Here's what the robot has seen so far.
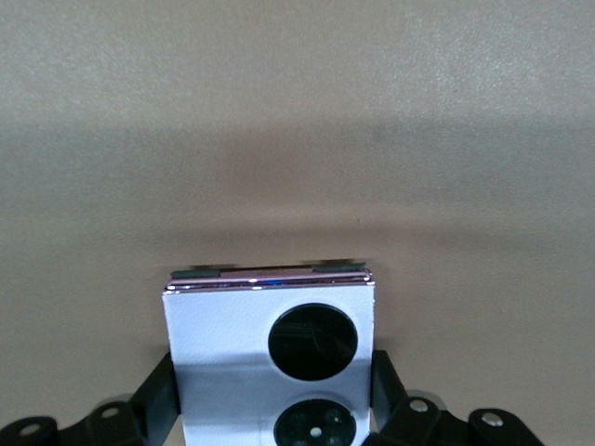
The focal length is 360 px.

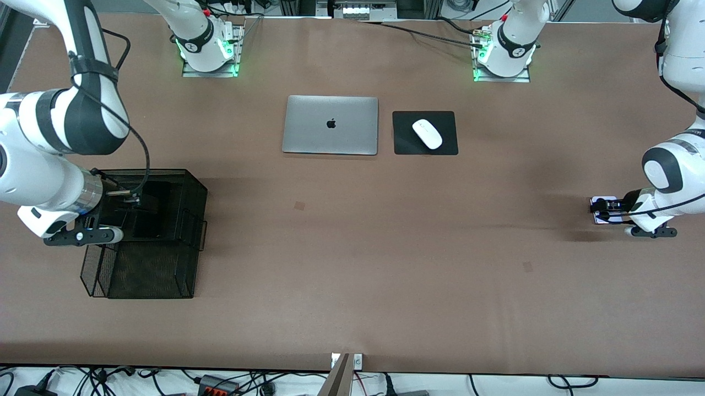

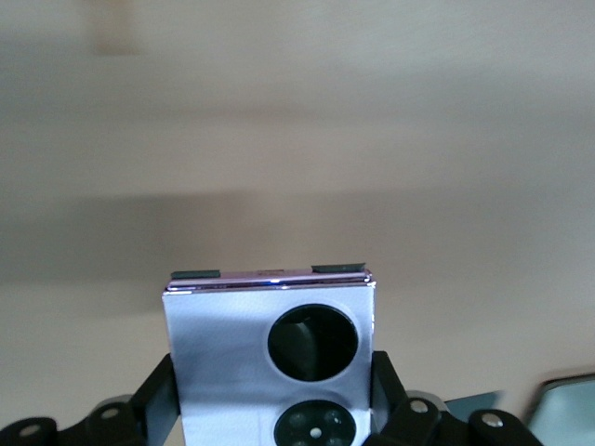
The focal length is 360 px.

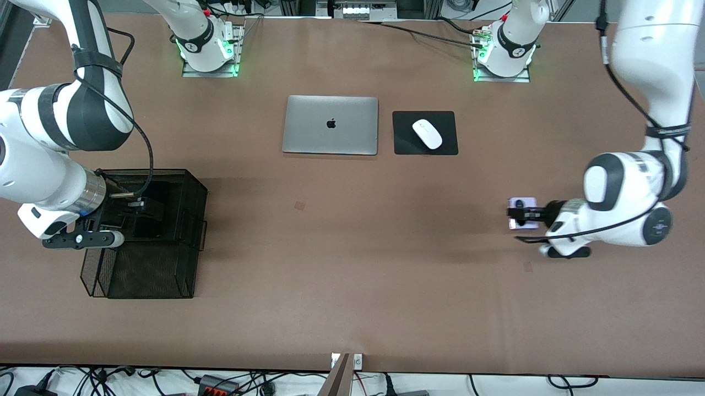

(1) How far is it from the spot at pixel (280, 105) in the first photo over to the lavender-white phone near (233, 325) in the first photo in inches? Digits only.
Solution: 3.0
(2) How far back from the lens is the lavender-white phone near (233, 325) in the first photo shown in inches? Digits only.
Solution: 4.9
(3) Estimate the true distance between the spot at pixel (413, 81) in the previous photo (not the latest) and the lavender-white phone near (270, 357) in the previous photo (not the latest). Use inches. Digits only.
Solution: 7.9
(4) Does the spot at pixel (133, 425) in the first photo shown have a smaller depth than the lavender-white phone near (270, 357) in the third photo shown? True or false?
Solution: true
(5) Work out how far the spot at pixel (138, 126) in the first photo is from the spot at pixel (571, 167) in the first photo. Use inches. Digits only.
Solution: 6.0
